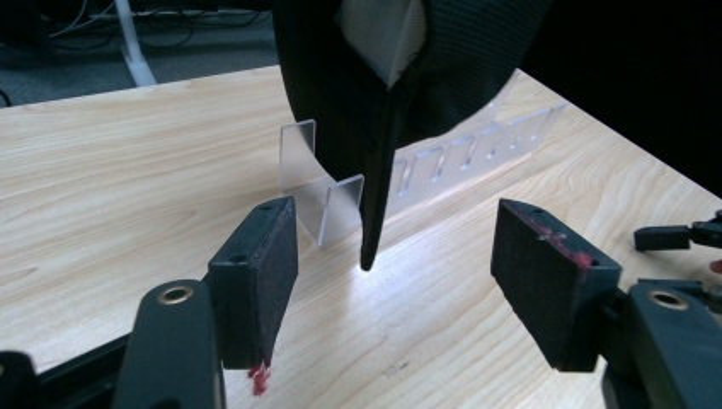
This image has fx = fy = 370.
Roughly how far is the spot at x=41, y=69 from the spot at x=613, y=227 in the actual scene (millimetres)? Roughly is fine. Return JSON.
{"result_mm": 1770}
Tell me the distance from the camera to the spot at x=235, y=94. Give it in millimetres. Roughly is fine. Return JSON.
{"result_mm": 390}
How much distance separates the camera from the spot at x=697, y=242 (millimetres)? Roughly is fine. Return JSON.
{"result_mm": 325}
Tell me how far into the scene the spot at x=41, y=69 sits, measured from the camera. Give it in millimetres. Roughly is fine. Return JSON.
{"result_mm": 1319}
